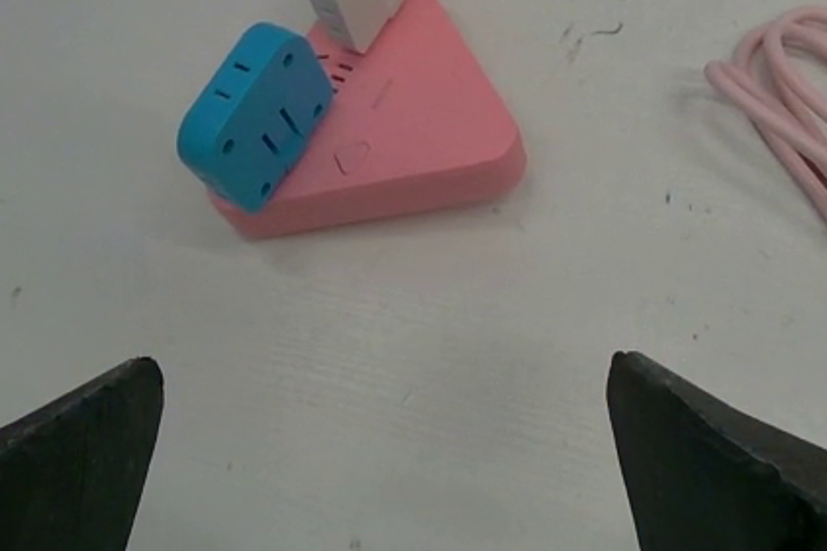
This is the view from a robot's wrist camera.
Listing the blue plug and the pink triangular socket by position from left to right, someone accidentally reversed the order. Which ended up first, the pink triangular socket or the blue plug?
the pink triangular socket
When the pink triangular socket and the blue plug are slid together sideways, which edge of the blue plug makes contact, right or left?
right
